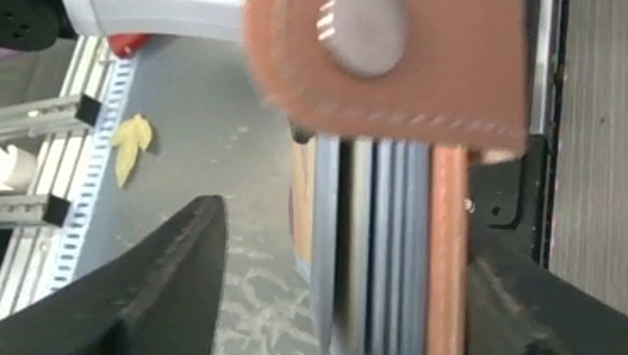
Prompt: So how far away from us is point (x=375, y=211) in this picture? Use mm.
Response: around 113 mm

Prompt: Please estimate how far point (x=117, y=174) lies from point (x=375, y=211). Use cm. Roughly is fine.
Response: around 68 cm

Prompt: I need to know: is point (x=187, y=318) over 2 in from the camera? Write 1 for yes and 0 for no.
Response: 1

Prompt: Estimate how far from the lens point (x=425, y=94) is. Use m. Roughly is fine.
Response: around 0.10 m

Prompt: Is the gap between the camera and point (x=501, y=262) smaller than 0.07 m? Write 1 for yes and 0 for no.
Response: 0

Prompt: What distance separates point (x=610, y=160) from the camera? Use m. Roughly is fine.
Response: around 0.48 m

